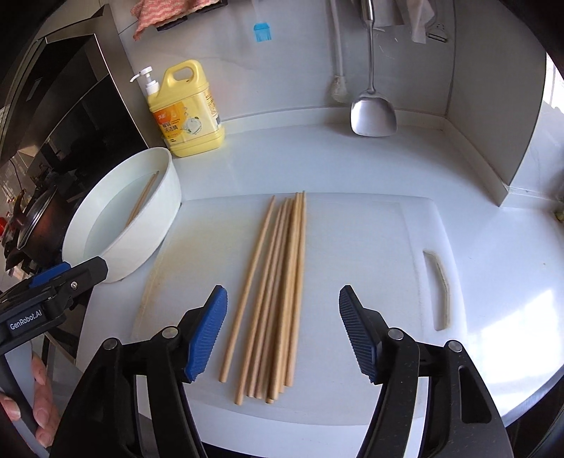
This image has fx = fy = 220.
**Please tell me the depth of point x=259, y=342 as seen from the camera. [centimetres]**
18.6 centimetres

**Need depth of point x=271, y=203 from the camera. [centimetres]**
29.0 centimetres

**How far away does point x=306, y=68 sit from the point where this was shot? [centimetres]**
34.7 centimetres

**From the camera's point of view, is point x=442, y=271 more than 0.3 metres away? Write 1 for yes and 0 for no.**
0

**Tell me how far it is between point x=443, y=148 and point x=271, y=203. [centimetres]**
39.4 centimetres

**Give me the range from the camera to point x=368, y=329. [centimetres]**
7.7 centimetres

